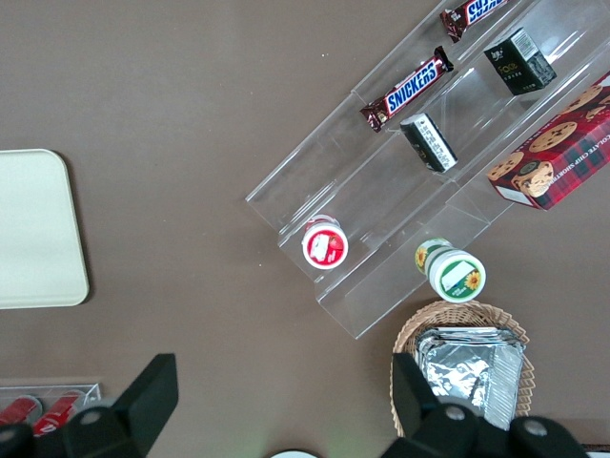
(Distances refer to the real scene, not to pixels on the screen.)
[request] How far is it from the spot at 375,327 over to the spot at 407,37? A rough figure will do.
[reply] I'd say 458 millimetres.
[request] How far off is the spot at 266,307 from whoever took this picture? A rough figure will do.
[reply] Somewhere near 642 millimetres.
[request] Give me the range from the camera to the spot at 481,356. A rough figure will do.
[reply] Depth: 588 millimetres.
